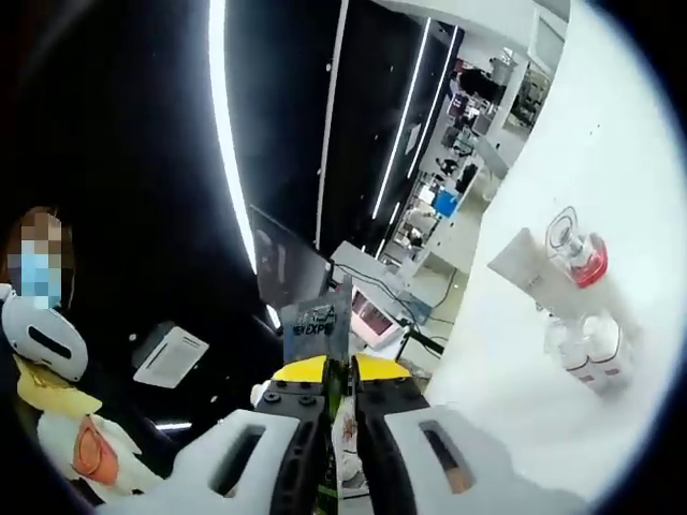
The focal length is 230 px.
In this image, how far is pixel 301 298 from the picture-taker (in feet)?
2.868

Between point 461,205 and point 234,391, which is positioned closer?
point 461,205

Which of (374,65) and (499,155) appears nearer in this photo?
(499,155)

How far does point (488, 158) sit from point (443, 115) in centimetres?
424.5

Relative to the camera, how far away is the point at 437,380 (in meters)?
0.514

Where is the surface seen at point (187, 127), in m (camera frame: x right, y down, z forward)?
(-1.272, -1.084, 1.327)

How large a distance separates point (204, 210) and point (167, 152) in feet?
2.468

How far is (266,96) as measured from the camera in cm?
177.7

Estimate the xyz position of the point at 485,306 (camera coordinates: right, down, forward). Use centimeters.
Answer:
(38.7, 13.0, 50.8)

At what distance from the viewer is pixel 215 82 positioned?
102.4cm

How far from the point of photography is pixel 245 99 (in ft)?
5.331

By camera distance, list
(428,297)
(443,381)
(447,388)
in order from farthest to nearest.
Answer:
(428,297)
(443,381)
(447,388)

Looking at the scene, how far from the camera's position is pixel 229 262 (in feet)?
8.500

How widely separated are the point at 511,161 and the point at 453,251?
1519 millimetres

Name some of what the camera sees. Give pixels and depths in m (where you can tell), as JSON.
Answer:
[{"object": "table", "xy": [601, 129]}, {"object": "white tube", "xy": [524, 268], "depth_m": 0.149}, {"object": "plush toy", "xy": [54, 402]}, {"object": "red-capped bottle", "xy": [575, 253]}, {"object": "dark flat packet", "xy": [320, 322]}]

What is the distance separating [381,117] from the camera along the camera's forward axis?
144.68 inches

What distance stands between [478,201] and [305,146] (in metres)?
2.366

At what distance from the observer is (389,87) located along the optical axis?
3222mm
